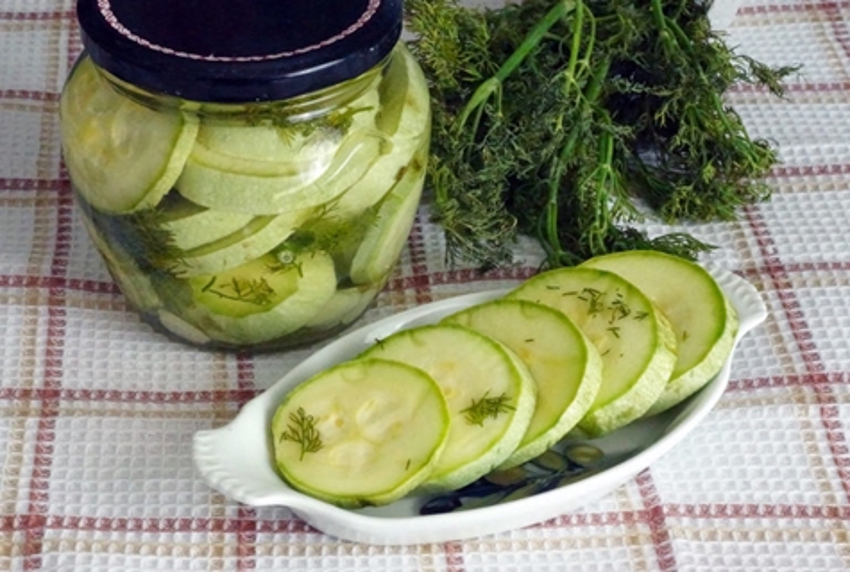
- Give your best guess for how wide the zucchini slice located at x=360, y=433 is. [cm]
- My estimate is 6.3 centimeters.
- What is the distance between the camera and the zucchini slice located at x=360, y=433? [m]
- It's roughly 0.775 meters from the lens.
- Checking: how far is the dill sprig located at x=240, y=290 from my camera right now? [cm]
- 83.4 centimeters.
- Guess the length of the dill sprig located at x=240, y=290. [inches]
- It comes to about 1.1 inches.
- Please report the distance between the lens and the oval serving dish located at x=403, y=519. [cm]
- I'd estimate 77.0 centimeters.
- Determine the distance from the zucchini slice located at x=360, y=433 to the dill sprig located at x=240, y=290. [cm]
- Somewhere around 9.1 centimeters.
